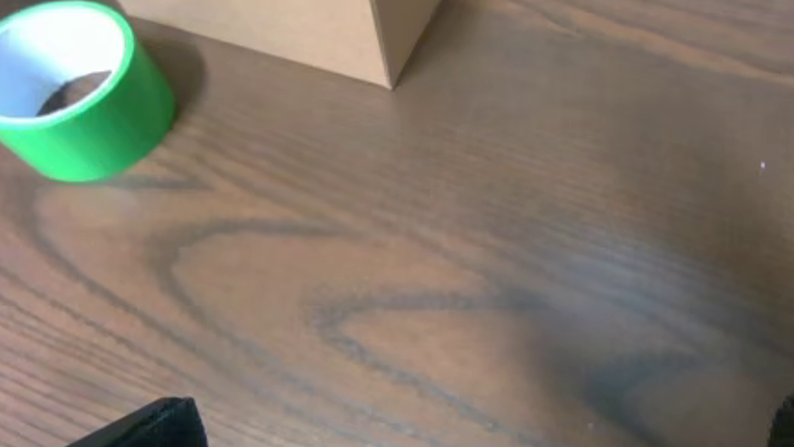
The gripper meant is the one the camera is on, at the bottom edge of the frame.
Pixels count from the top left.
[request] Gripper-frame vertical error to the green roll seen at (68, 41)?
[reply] 2.5 centimetres up
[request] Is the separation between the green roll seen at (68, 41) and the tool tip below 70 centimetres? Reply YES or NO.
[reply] YES
